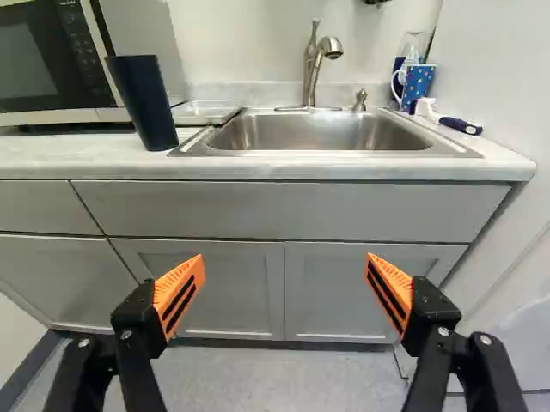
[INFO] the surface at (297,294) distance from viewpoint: 25.0 inches
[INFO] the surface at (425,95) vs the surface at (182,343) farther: the surface at (182,343)
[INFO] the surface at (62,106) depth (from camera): 20.7 inches
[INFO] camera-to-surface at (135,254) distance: 22.5 inches
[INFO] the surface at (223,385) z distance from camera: 31.1 inches
